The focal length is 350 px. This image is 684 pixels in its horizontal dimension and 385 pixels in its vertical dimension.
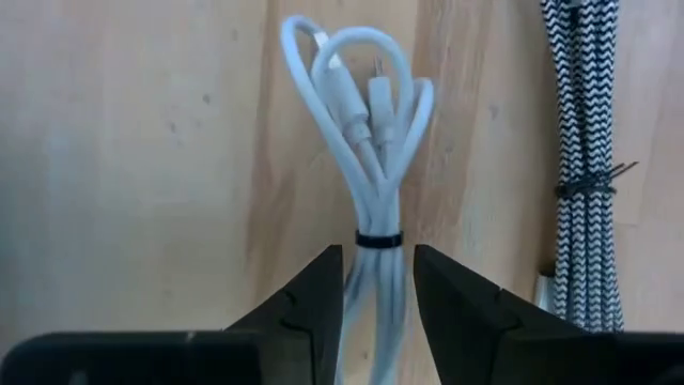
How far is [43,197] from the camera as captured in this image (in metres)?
0.103

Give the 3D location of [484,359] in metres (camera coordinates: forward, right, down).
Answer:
(0.063, 0.026, 0.030)

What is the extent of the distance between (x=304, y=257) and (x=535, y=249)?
0.081 meters

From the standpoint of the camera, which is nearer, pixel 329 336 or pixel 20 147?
pixel 329 336

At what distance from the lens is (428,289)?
0.302 ft

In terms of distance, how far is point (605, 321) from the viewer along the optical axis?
11.5 centimetres

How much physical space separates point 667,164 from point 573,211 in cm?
4.9

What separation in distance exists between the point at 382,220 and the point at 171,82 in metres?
0.076

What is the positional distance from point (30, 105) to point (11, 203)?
0.030 meters

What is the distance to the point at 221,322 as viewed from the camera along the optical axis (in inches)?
4.44

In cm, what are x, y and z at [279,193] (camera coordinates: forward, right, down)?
(11.1, -2.1, -0.1)

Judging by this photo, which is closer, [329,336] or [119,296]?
[329,336]

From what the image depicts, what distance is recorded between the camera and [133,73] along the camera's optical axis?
0.336 feet

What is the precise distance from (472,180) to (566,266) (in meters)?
0.041

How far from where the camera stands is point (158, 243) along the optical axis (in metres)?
0.108

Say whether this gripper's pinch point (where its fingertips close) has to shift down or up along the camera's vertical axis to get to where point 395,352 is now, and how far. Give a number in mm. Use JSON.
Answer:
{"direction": "down", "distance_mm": 30}

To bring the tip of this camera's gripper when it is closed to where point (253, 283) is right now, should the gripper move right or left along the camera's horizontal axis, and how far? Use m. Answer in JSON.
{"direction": "left", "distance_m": 0.040}

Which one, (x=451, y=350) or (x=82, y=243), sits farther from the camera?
(x=82, y=243)

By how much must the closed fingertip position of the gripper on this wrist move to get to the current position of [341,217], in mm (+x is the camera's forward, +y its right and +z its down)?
(4, -11, -12)

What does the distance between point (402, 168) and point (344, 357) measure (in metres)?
0.068

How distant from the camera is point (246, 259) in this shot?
0.112 metres

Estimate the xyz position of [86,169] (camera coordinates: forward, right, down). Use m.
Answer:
(0.104, -0.078, -0.008)

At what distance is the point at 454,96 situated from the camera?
114 millimetres

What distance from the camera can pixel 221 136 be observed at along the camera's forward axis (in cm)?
10.7

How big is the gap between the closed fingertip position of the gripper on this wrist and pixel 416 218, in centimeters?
1.9
